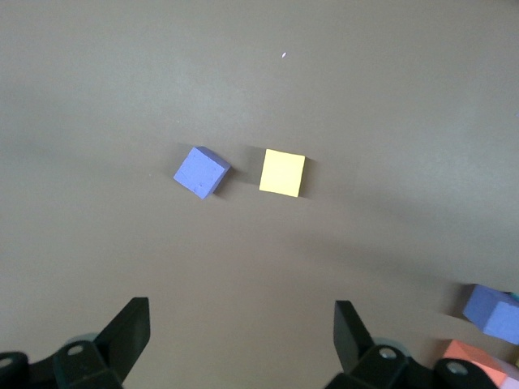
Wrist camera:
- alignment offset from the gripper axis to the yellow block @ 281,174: right by 40 millimeters, up by 70 millimeters
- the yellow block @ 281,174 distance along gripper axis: 323 millimeters
